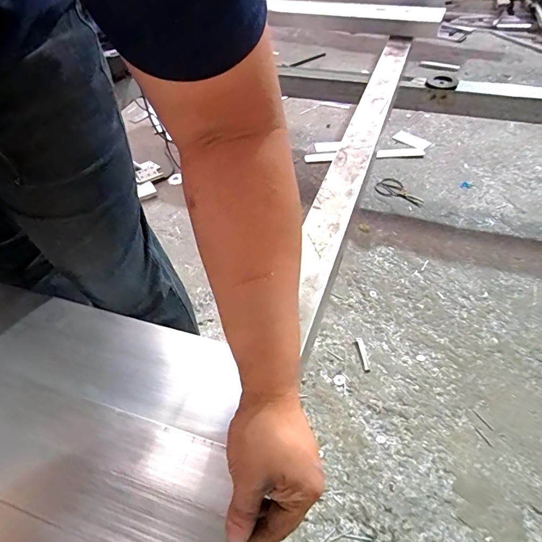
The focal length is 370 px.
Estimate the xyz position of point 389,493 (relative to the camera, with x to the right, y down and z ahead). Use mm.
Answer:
(248, 465, 772)

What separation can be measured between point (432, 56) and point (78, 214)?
2.291 m

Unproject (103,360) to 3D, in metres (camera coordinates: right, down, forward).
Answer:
(-0.184, 0.098, 0.405)

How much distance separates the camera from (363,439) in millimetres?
844

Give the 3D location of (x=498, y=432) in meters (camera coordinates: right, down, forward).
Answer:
(0.517, 0.369, 0.841)

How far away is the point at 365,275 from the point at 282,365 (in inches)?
35.73

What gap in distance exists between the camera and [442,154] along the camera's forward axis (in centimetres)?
158.2

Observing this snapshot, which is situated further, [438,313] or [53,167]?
[438,313]

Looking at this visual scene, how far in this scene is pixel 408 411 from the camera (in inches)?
34.60

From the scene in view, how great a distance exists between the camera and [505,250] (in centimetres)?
121.4

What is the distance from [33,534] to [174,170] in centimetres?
147.0

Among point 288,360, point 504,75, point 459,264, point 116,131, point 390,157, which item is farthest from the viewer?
point 504,75

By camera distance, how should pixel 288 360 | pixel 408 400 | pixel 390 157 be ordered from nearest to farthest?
pixel 288 360, pixel 408 400, pixel 390 157

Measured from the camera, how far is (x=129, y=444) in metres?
0.346

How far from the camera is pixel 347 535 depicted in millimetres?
734

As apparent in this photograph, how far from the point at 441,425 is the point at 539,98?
3.364ft

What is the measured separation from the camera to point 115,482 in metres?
0.326

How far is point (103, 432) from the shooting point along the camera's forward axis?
354mm

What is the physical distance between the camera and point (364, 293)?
3.632ft

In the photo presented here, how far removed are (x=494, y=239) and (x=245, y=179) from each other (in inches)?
49.01

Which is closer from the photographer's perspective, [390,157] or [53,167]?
[53,167]

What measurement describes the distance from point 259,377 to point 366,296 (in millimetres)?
862

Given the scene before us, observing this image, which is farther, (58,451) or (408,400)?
(408,400)
